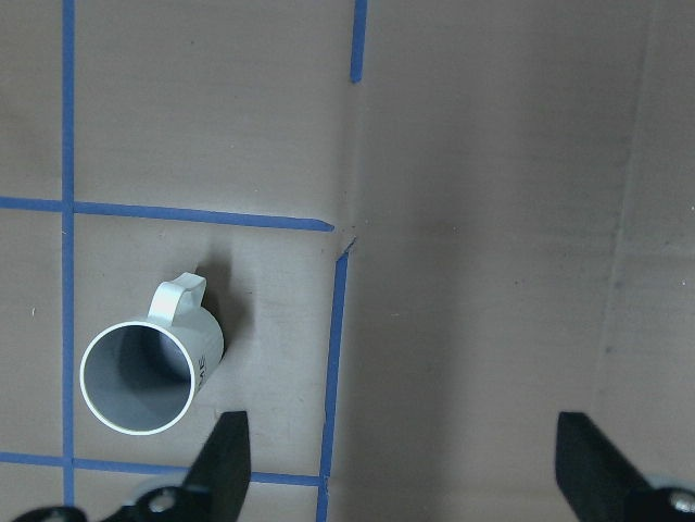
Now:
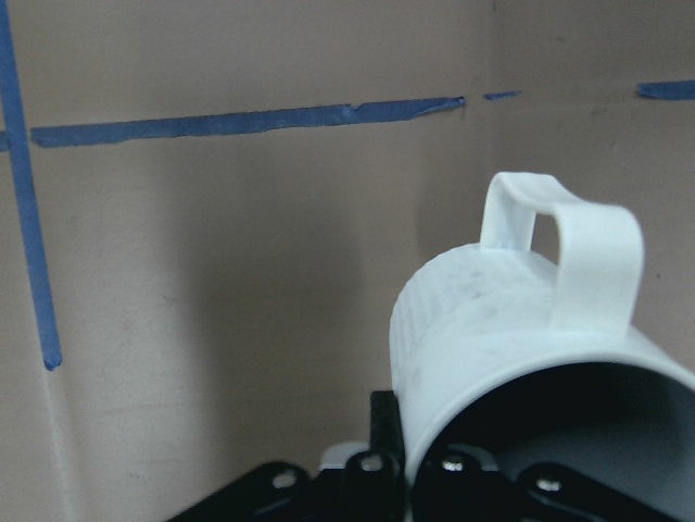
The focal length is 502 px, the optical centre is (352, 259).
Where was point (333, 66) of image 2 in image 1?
out of view
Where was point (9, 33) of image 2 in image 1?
out of view
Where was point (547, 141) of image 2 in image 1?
out of view
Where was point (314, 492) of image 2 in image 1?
on the gripper
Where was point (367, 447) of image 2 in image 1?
on the gripper
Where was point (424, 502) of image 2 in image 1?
on the gripper
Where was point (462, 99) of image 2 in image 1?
out of view
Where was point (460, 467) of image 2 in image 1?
on the gripper
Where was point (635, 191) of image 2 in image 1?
out of view
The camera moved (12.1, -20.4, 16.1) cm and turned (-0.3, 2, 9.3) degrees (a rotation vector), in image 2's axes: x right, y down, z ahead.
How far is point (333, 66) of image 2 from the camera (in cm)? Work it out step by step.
Same point in image 1: out of view, so can't triangulate
Depth ~ 24.4 cm
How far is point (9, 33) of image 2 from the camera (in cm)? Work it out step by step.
Same point in image 1: out of view, so can't triangulate
Depth ~ 23.3 cm
